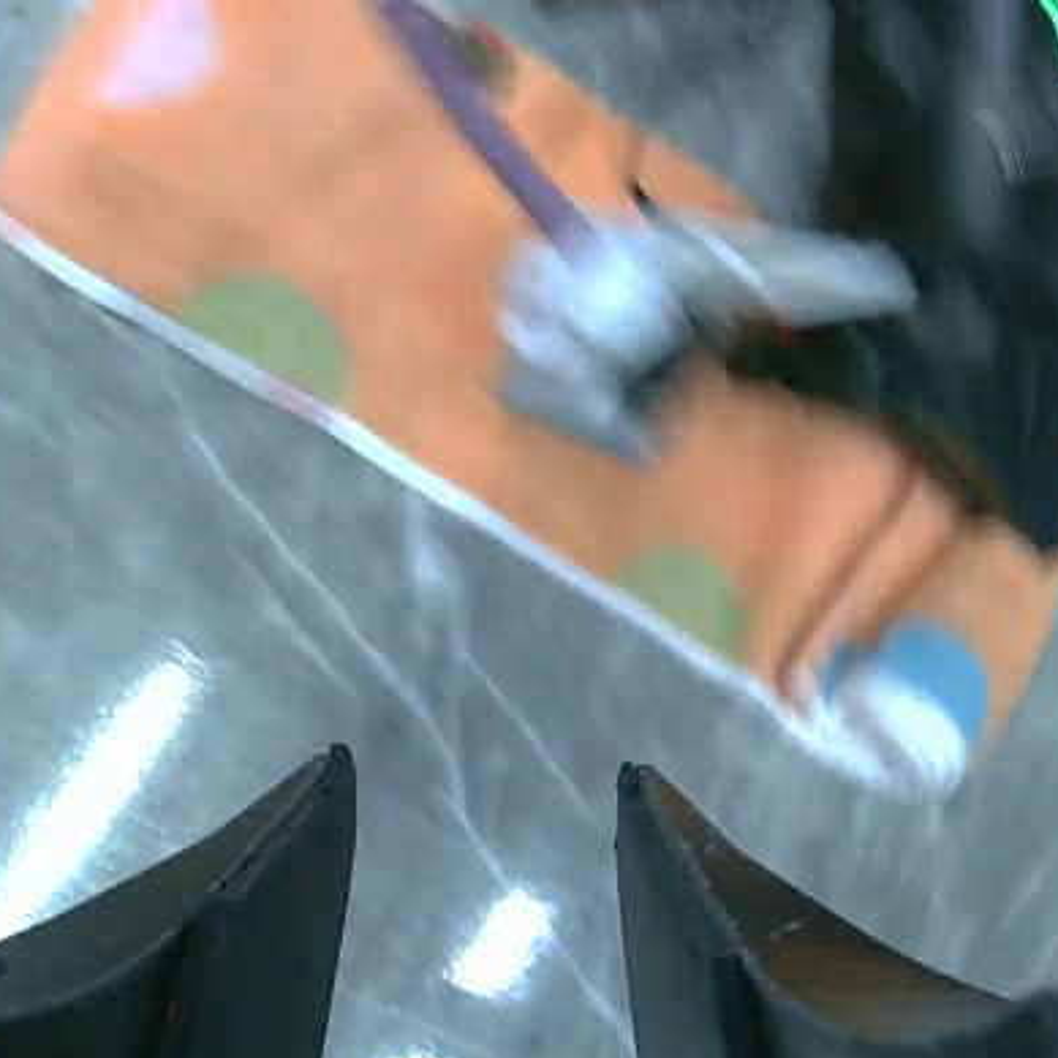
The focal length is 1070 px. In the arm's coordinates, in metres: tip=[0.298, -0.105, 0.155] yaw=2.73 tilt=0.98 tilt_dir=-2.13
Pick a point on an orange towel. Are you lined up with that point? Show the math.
Orange towel: pixel (237, 169)
Spot straight below the gripper: (395, 768)
Offset right in the picture ≈ -0.047 m
Offset up in the picture ≈ 0.162 m
Picture right, in the arm's axes = (cos(yaw), sin(yaw)) = (cos(2.73), sin(2.73)) = (-0.916, 0.400)
Picture up, in the arm's axes = (-sin(yaw), cos(yaw)) = (-0.400, -0.916)
Move = offset right * picture right + offset up * picture up = -0.047 * (-0.916, 0.400) + 0.162 * (-0.400, -0.916) = (-0.022, -0.167) m
New position = tip + move = (0.298, -0.105) + (-0.022, -0.167) = (0.276, -0.272) m
Length of the move = sqrt((-0.022)^2 + (-0.167)^2) = 0.168 m
Lined up (within 0.02 m)? 0.168 >= 0.02, so no
